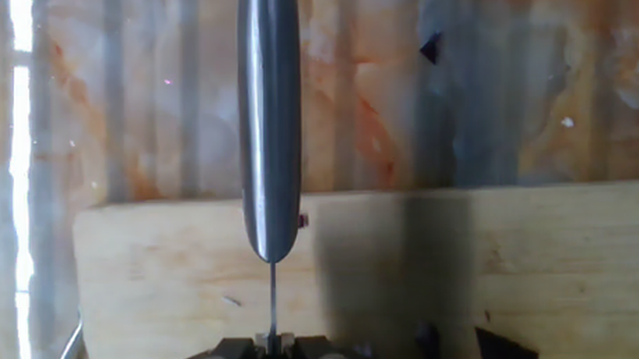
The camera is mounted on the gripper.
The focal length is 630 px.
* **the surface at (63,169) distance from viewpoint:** 32.9 cm
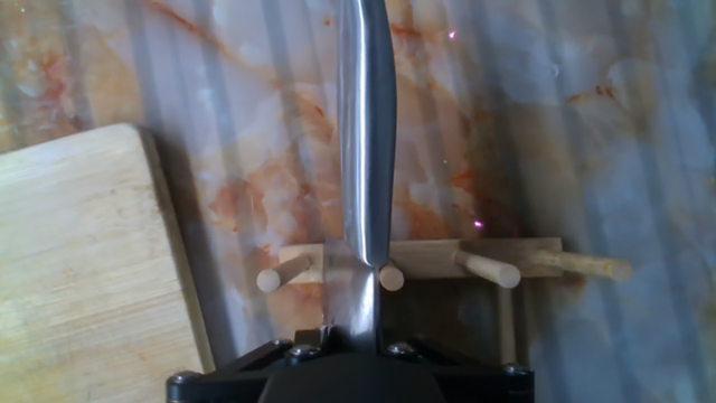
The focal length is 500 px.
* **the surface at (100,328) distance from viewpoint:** 27.4 cm
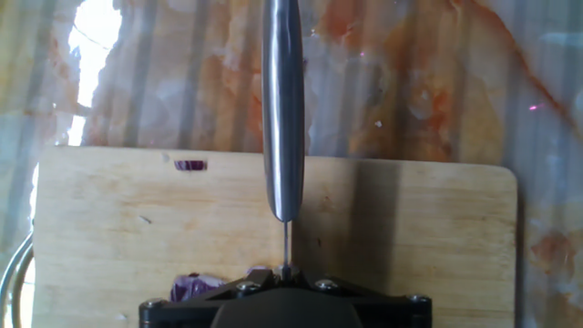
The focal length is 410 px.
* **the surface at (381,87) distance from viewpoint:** 31.0 cm
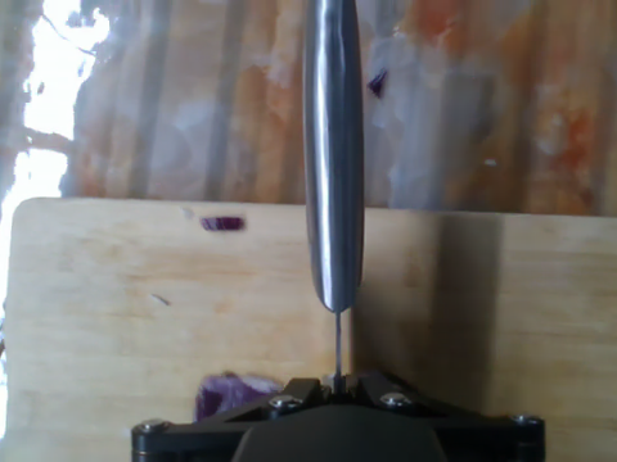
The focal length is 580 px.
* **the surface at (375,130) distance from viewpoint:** 30.6 cm
